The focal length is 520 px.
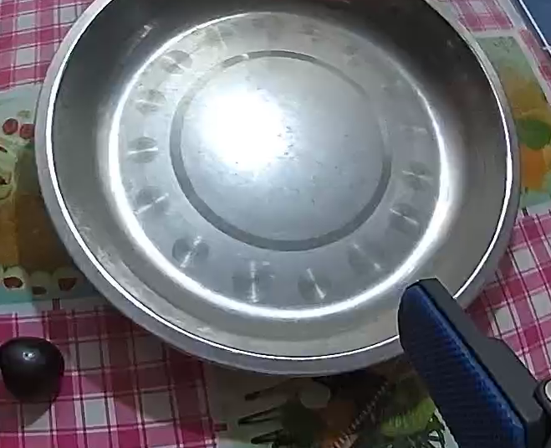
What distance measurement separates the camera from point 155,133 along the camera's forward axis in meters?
0.252

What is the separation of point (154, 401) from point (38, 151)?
0.120 m

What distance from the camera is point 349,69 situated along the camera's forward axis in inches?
11.12

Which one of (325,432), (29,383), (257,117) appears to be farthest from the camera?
(257,117)

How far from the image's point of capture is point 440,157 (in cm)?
26.8

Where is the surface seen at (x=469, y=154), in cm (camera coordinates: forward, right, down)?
(26.0, 10.5, -3.3)

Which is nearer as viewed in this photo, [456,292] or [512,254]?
[456,292]

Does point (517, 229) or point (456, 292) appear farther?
point (517, 229)

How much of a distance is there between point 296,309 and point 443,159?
11.4 cm

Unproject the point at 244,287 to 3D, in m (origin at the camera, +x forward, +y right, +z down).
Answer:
(0.233, -0.014, 0.029)

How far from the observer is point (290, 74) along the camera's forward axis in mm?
276

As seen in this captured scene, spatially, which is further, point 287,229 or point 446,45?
point 446,45

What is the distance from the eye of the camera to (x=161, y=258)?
9.07 inches

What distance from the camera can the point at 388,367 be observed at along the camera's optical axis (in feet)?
0.737

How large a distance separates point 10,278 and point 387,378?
0.179 metres

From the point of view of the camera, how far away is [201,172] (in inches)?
9.81

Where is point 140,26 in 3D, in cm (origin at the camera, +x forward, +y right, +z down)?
(25.8, -7.2, -10.7)

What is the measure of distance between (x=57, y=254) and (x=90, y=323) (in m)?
0.037

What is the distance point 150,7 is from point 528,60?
0.249 metres

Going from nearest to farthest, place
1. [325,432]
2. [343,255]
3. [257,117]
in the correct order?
[325,432]
[343,255]
[257,117]

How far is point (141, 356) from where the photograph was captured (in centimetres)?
21.5

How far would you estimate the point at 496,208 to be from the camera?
0.233 m

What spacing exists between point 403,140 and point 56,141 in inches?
6.99
